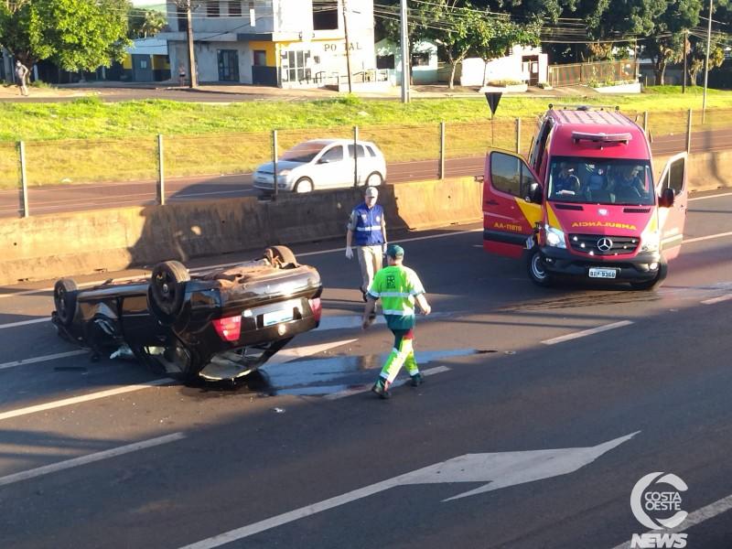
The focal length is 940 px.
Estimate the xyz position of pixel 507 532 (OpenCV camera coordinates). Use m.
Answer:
(0.96, 1.75, 6.43)

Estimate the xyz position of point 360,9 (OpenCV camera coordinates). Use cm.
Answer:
(-45, -1984, 7075)

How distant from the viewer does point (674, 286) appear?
14.6 m

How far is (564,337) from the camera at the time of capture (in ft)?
38.3

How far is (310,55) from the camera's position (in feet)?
228

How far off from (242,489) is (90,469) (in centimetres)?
136

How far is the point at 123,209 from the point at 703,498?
1162 cm

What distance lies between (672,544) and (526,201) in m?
9.36

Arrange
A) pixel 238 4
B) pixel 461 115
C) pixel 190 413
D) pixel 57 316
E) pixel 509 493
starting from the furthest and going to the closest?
pixel 238 4 → pixel 461 115 → pixel 57 316 → pixel 190 413 → pixel 509 493

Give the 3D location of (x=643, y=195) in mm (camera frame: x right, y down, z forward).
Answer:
(4270, -1217, 14523)

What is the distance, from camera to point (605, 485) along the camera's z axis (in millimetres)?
7195

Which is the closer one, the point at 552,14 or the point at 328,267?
the point at 328,267

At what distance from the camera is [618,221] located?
14.0 m

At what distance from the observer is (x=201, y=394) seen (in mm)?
9617

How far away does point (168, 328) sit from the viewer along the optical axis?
30.8ft

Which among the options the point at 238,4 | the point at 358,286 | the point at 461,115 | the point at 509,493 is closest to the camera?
the point at 509,493

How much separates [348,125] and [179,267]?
34.3 metres

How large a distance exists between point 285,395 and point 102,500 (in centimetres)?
281

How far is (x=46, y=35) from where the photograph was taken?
183 ft

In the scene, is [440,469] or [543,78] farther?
[543,78]

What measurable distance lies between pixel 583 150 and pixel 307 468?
9.04 metres

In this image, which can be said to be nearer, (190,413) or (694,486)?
(694,486)

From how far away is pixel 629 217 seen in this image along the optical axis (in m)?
14.1
